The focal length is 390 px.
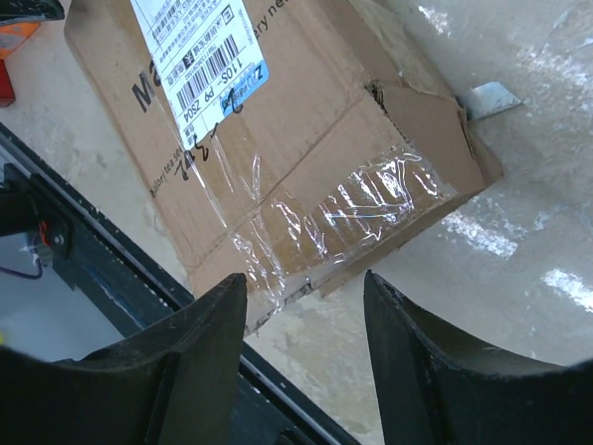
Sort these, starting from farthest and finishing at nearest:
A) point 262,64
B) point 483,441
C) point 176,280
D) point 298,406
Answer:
1. point 176,280
2. point 298,406
3. point 262,64
4. point 483,441

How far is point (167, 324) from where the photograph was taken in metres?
0.094

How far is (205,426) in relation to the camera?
87 mm

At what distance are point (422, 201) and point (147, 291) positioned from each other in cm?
43.3

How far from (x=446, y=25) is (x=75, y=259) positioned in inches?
22.71

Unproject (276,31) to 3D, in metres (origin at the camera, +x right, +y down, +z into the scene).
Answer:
(-0.009, -0.084, 0.174)

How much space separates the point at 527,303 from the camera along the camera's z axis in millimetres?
240

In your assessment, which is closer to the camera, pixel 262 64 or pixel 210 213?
pixel 262 64

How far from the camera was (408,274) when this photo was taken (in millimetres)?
285

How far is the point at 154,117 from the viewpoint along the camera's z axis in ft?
0.798

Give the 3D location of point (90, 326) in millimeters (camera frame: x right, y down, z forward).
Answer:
(-321, 161, 608)

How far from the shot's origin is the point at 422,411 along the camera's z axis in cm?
7.1

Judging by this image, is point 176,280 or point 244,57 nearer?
point 244,57

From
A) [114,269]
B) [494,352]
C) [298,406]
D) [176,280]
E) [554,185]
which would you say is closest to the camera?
[494,352]

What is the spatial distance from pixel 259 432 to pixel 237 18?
404 millimetres

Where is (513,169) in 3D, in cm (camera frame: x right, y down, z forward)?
(13.0, -3.2, 23.0)

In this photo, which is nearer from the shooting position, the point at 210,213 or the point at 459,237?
the point at 210,213

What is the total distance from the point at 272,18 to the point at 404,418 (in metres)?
0.165

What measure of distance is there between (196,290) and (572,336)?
0.231m

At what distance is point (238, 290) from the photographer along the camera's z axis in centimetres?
12.8

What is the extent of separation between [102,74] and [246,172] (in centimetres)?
15.4

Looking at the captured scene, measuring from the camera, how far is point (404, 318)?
3.95 inches

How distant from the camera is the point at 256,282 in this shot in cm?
20.4
